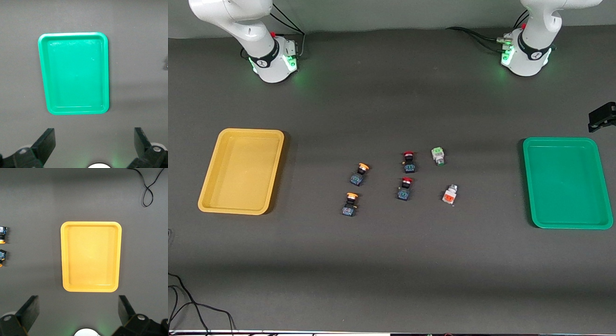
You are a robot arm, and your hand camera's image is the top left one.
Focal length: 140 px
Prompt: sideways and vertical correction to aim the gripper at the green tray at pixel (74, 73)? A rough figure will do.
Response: 4 inches left; 3 inches up

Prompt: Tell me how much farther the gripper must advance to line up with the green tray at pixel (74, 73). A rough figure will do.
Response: 16 inches

